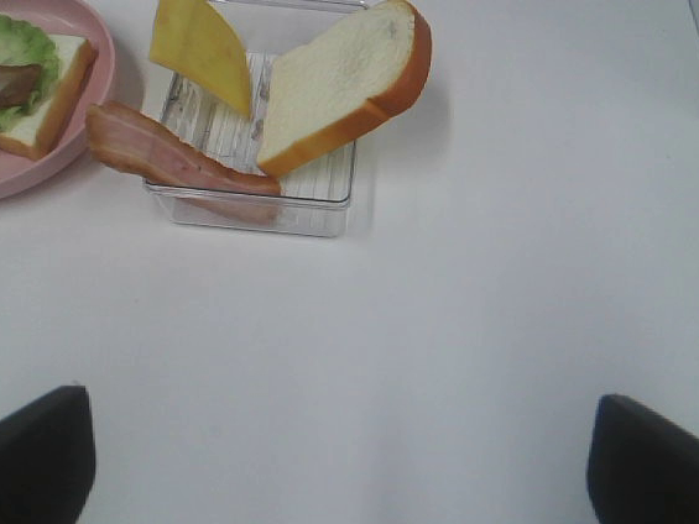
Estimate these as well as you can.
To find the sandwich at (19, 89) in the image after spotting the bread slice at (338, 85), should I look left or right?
left
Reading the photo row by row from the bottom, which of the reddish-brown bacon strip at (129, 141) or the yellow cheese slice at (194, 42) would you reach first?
the reddish-brown bacon strip
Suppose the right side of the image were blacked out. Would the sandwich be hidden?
no
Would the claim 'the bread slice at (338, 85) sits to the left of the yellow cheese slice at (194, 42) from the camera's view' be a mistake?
yes
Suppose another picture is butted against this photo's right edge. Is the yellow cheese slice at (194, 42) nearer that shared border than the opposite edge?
no
